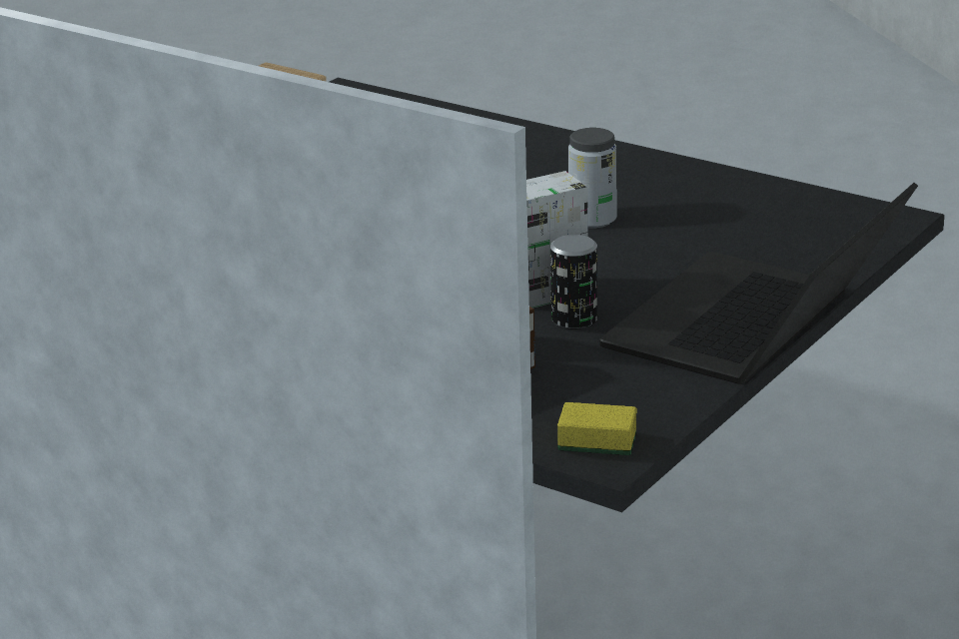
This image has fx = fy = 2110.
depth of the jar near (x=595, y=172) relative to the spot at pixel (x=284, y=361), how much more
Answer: About 0.73 metres.
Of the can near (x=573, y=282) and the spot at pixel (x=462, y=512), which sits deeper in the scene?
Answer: The can near (x=573, y=282).
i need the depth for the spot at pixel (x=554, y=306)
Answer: About 2.99 metres.
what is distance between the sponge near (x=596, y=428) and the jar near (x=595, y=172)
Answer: About 0.68 metres.
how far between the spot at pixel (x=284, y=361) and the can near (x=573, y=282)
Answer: About 0.58 metres.
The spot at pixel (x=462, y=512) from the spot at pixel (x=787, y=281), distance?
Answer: About 0.84 metres.
